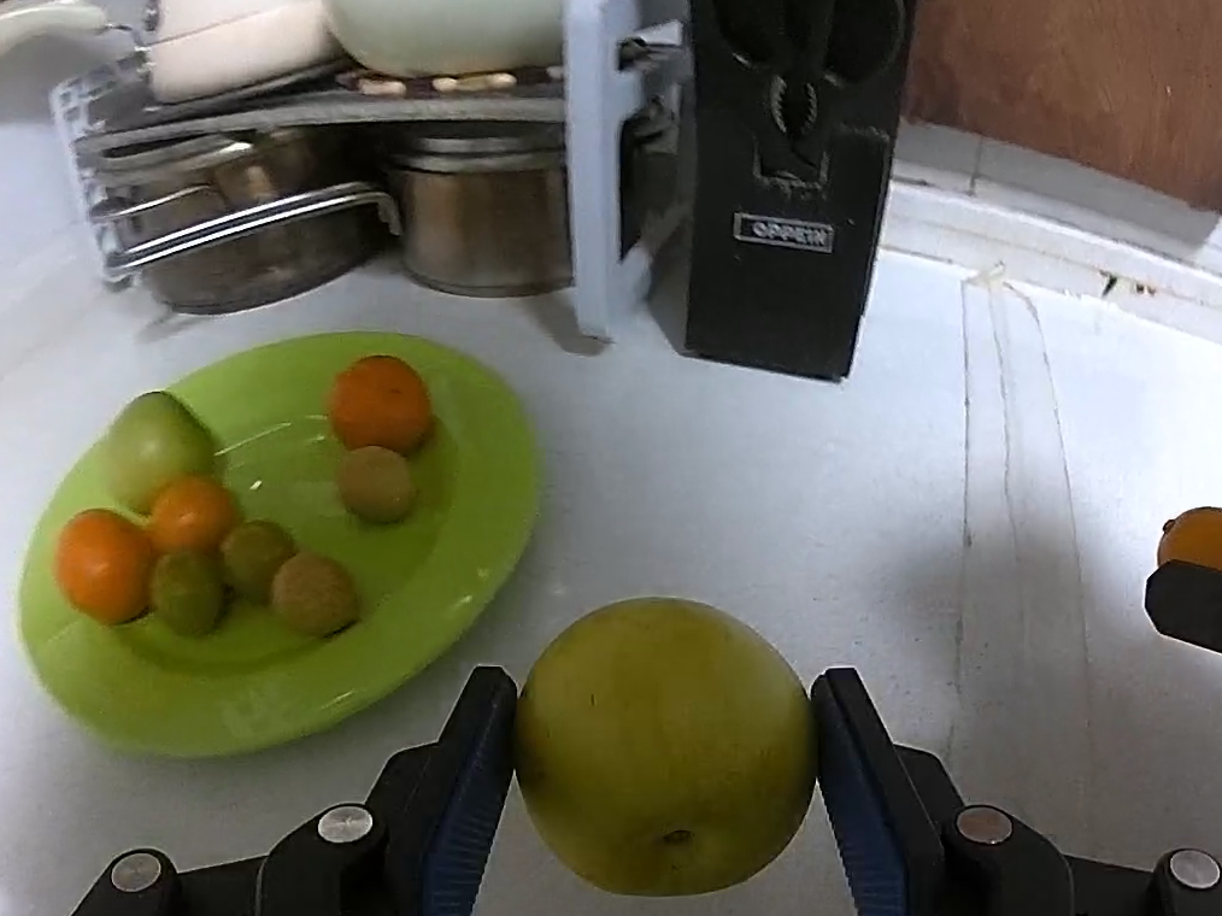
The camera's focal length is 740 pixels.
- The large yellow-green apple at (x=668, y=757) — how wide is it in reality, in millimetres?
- I'd say 46 millimetres.
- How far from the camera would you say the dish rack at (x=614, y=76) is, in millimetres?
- The dish rack at (x=614, y=76) sits about 265 millimetres away.
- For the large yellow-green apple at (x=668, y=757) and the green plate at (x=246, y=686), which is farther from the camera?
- The green plate, I'd say.
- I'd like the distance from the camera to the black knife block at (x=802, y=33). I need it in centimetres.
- 23.0 centimetres, roughly.
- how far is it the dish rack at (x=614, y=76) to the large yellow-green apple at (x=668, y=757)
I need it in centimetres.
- Approximately 26.5 centimetres.
